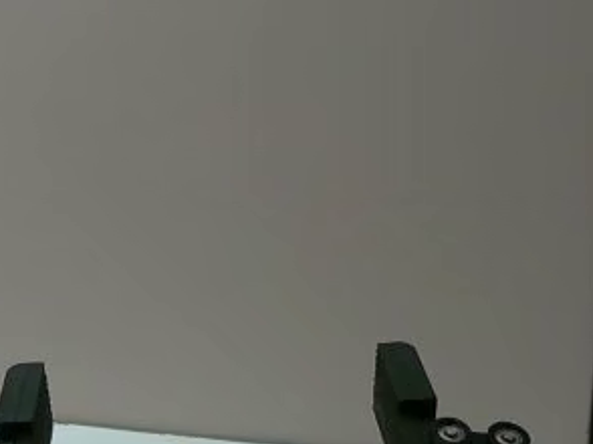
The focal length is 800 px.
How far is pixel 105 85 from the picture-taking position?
464mm

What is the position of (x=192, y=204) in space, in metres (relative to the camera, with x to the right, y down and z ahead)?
(-0.064, -0.011, 0.484)

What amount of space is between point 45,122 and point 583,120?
0.309 meters

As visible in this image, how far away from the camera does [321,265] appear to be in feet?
1.596

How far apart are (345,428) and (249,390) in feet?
0.214

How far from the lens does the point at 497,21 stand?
420mm

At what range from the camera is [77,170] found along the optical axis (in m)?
0.487

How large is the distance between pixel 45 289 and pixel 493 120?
0.303 m

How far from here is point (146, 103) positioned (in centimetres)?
46.4

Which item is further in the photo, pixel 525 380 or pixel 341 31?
pixel 525 380

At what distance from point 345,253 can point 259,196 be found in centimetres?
6.1

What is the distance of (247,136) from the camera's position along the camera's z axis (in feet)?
1.519

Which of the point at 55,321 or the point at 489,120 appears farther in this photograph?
the point at 55,321

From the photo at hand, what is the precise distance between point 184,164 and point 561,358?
244 millimetres

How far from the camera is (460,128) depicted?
0.444m

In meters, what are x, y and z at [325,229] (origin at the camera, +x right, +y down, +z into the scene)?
(0.016, 0.003, 0.478)

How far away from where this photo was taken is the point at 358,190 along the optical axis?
465mm

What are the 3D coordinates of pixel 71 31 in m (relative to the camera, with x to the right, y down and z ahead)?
(-0.134, -0.113, 0.454)

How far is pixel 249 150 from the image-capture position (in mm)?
466

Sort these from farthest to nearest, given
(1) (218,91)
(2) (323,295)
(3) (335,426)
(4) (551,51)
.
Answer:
(3) (335,426) → (2) (323,295) → (1) (218,91) → (4) (551,51)

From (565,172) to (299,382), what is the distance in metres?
0.205

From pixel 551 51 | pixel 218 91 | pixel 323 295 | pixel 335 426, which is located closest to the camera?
pixel 551 51

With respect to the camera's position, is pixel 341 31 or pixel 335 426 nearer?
pixel 341 31
